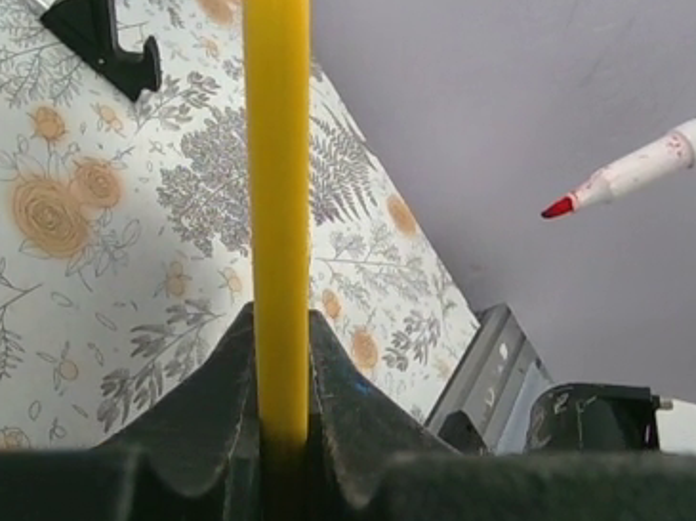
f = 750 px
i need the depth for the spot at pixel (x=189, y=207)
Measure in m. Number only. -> 0.435
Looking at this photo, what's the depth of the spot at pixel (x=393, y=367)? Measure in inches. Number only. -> 21.3
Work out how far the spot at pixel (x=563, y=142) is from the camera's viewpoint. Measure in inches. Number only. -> 26.0
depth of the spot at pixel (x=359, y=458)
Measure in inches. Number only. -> 3.1
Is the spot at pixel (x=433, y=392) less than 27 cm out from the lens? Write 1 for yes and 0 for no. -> 0
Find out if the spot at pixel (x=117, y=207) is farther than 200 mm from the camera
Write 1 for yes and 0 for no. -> 1
